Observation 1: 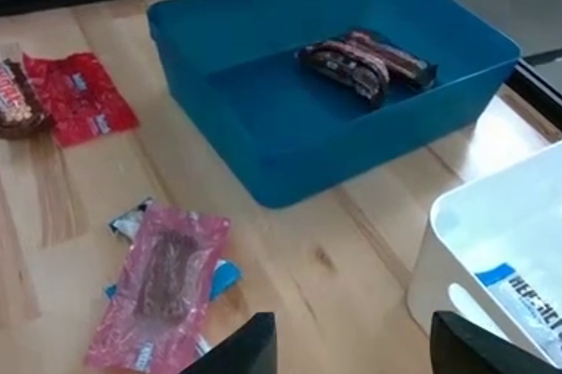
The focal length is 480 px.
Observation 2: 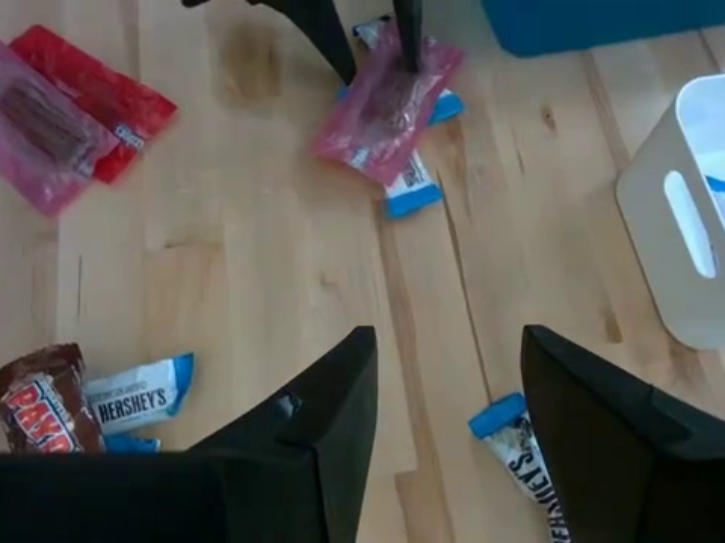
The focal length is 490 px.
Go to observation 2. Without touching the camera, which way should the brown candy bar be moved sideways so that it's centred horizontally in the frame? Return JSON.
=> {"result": "right"}
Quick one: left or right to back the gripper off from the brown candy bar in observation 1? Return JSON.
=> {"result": "right"}
